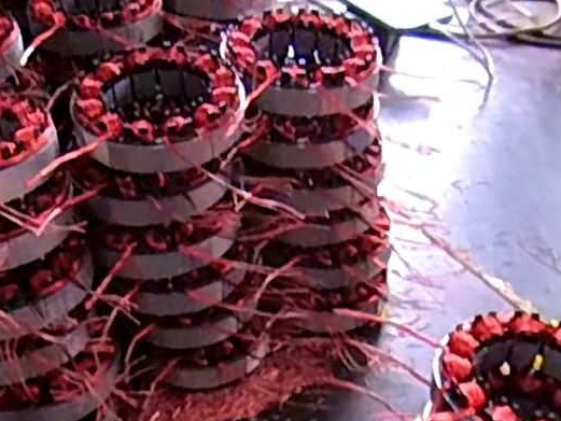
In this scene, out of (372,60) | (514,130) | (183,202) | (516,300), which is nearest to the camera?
(183,202)

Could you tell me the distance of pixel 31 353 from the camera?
0.372m

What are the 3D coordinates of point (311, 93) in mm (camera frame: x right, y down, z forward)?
(16, -62, 405)

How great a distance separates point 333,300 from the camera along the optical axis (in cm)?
49.6

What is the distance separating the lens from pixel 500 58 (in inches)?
34.04

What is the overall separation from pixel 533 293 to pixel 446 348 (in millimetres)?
203

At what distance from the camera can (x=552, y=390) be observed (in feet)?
1.317

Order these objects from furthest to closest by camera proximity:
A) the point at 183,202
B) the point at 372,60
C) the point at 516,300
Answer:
the point at 516,300 → the point at 372,60 → the point at 183,202

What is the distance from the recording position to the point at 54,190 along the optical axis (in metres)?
0.372

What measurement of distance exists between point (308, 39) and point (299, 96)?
0.063m

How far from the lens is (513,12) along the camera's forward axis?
1.018 meters

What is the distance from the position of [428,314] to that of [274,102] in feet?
0.659

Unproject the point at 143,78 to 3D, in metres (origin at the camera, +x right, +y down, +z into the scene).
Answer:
(-0.075, -0.073, 0.419)

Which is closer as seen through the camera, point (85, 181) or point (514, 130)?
point (85, 181)

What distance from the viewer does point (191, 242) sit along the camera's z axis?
1.305 feet

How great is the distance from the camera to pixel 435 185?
650 mm

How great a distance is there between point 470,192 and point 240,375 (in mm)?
275

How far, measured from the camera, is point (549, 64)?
0.888 m

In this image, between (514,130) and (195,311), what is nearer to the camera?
(195,311)

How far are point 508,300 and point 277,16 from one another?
0.824 feet

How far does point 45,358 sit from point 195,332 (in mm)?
99

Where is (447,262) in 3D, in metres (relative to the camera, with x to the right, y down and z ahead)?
(0.122, 0.038, 0.577)
